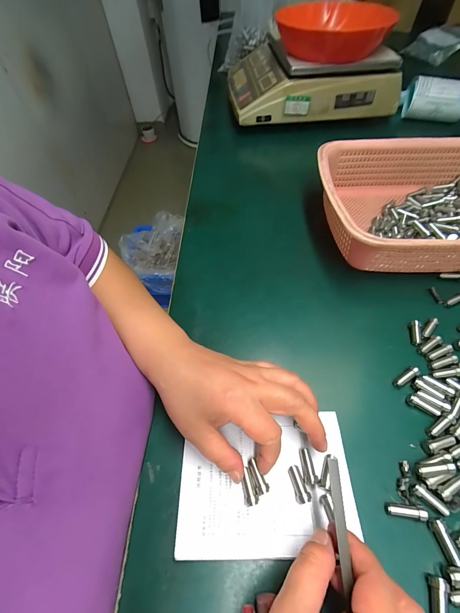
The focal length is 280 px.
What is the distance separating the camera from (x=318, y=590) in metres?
0.164

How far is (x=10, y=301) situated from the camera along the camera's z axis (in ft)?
0.604

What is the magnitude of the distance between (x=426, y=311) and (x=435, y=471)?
177 millimetres

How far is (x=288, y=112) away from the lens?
0.568 metres

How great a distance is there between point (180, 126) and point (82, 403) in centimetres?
245.2

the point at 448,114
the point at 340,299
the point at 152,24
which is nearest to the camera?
the point at 340,299

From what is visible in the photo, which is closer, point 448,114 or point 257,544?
point 257,544

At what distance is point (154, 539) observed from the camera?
216 mm

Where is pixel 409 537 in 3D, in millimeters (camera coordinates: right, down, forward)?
(136, 175, 215)

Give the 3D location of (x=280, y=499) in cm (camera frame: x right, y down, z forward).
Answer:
(4.1, 15.7, 23.1)

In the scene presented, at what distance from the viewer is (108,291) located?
282 mm

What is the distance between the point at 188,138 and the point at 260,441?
2.360m

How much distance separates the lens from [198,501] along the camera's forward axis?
22.8 centimetres

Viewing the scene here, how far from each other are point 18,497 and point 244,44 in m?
1.028

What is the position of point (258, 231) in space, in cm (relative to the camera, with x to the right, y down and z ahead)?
(4.3, -11.5, 43.4)

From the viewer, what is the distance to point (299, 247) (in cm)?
40.3

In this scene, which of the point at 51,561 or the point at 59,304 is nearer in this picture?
the point at 51,561

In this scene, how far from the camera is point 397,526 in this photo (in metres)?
0.220

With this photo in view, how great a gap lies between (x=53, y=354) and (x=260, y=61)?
0.762 m

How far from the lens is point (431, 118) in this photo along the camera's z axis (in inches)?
23.14

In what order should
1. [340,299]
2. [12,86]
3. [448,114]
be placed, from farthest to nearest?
[12,86]
[448,114]
[340,299]

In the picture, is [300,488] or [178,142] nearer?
[300,488]
